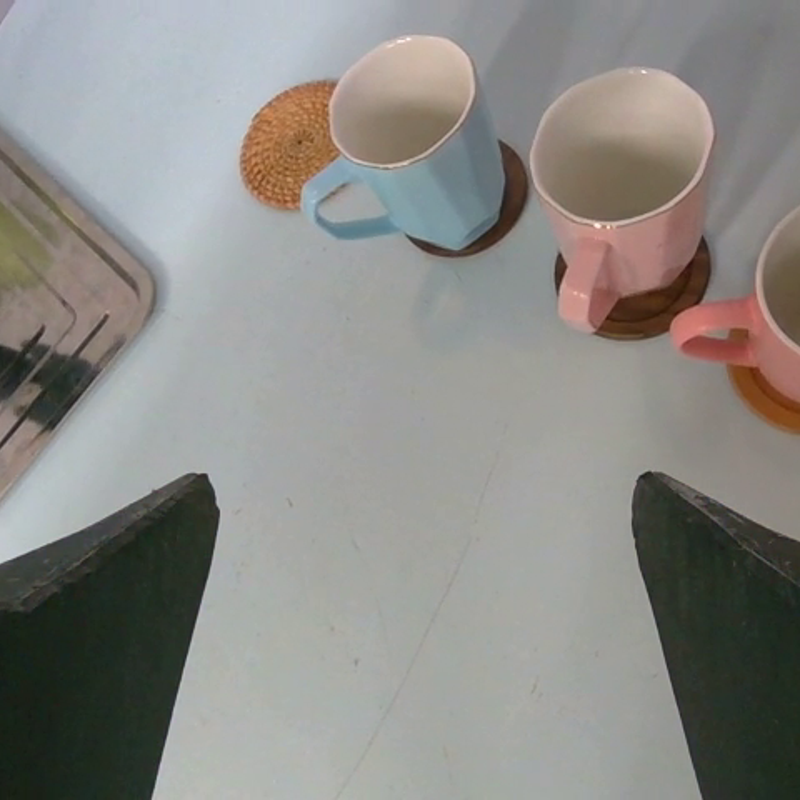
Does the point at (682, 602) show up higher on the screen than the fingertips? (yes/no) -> No.
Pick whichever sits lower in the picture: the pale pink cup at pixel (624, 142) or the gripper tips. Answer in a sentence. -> The gripper tips are lower in the picture.
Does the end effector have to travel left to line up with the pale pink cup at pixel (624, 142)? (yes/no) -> No.
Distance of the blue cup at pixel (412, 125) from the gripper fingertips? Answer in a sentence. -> The blue cup at pixel (412, 125) is 31.7 cm away.
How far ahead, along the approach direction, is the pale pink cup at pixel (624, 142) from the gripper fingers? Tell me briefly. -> Something like 25.1 cm.
